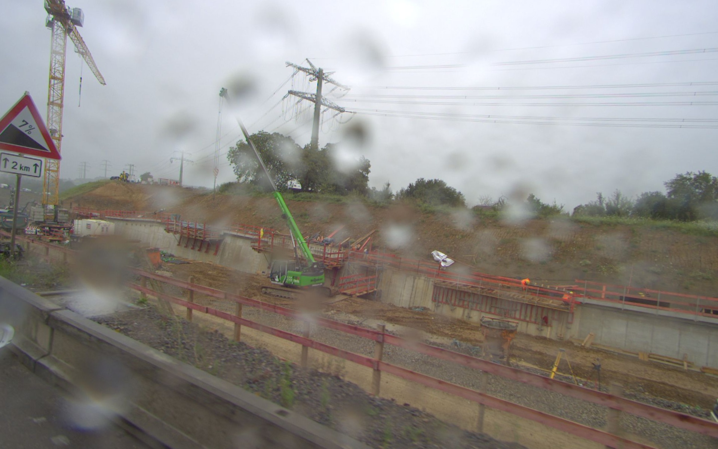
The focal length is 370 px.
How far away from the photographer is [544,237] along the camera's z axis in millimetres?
33226

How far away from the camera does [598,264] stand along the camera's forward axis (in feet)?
94.3

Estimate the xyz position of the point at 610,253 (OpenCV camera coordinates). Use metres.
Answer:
(20.08, 1.45, 29.63)

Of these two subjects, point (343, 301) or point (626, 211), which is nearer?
point (343, 301)

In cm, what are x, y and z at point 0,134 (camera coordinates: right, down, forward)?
(-609, -162, 623)

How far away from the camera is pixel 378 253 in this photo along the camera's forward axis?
1319 inches

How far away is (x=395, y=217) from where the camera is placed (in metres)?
43.8

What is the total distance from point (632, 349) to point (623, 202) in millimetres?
25152

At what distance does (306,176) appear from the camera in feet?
241

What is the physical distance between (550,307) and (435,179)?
157ft

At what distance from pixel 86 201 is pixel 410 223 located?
3604cm

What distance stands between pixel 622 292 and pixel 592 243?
6.25m

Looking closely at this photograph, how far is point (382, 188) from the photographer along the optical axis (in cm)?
5722

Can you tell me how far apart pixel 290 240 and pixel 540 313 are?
26146 millimetres

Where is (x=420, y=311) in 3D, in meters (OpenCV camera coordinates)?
(4.14, 5.18, 25.73)

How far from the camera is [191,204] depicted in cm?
6819

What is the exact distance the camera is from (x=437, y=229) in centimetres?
3899

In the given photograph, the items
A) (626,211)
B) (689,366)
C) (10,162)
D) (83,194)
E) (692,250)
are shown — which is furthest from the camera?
(626,211)

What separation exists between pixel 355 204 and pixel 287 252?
14538mm

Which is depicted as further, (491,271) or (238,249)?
(238,249)

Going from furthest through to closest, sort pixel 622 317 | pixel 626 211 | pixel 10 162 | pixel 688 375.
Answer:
pixel 626 211, pixel 622 317, pixel 688 375, pixel 10 162

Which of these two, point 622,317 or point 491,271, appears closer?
point 622,317

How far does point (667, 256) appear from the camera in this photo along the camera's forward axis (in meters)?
27.8
